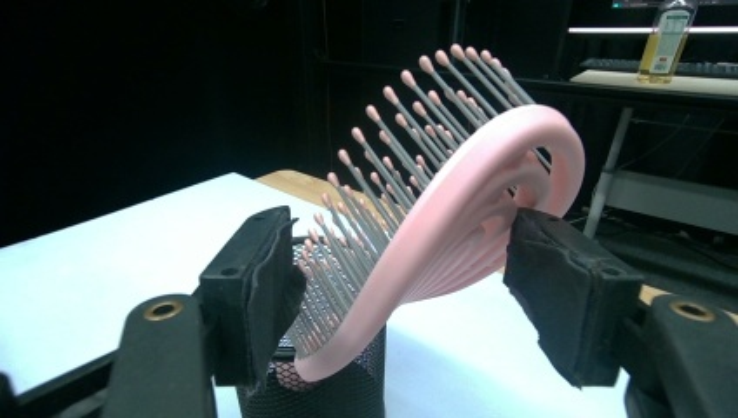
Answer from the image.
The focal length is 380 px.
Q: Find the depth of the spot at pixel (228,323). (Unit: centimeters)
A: 6.9 cm
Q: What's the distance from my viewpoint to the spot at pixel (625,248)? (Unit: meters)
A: 1.643 m
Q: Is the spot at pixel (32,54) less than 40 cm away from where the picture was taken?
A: no
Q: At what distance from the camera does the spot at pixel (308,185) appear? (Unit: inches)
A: 23.0 in
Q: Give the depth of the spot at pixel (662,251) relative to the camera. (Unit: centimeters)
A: 161.1 cm
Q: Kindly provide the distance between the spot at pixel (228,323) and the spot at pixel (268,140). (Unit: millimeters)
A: 1419 mm
